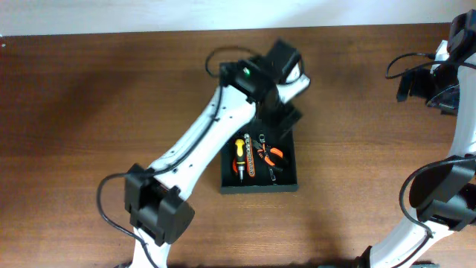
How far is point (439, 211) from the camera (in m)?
0.509
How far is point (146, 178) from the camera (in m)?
0.459
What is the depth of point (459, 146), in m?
0.486
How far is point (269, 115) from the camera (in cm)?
67.4
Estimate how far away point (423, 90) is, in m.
0.697
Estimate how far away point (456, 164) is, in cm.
45.3
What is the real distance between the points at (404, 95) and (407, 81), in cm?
3.2
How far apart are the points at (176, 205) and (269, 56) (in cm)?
29.7
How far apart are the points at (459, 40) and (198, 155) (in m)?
0.456
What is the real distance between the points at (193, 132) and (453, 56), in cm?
45.1
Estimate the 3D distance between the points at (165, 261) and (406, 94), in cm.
60.3
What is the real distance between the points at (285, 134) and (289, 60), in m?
0.166
